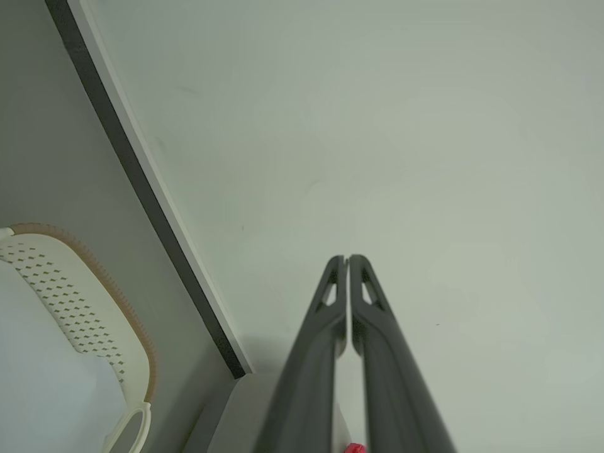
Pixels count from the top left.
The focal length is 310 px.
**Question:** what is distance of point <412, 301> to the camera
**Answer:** Somewhere near 698 millimeters.

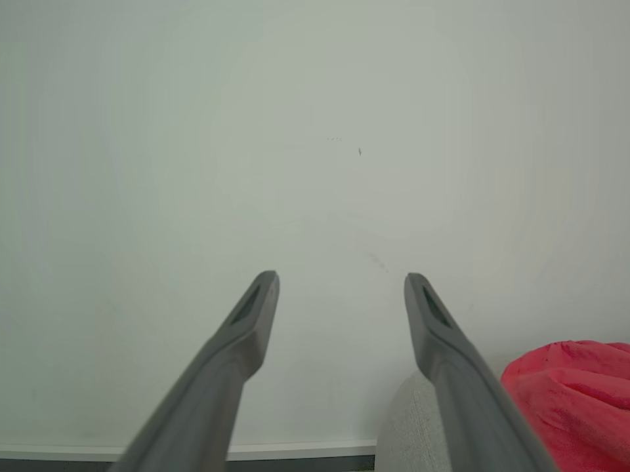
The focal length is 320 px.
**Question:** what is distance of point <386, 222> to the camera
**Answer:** Somewhere near 469 millimeters.

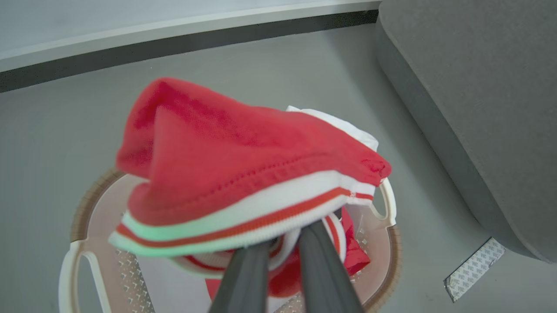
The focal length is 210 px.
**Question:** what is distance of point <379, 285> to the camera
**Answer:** Somewhere near 211 millimeters.

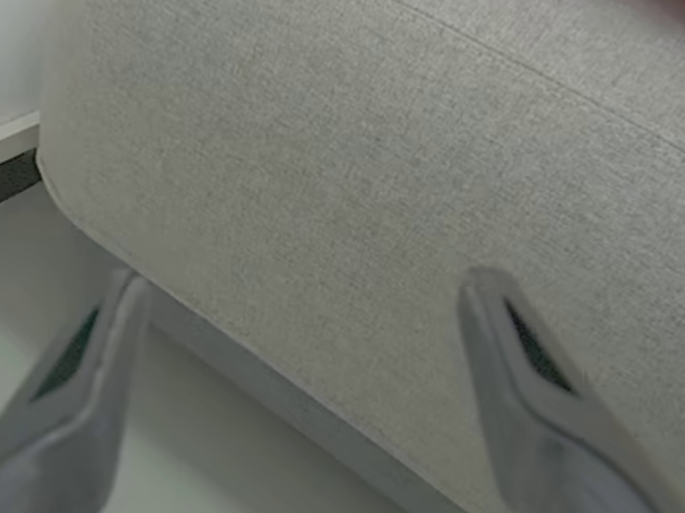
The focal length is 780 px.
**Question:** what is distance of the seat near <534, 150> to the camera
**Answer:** Somewhere near 333 millimeters.

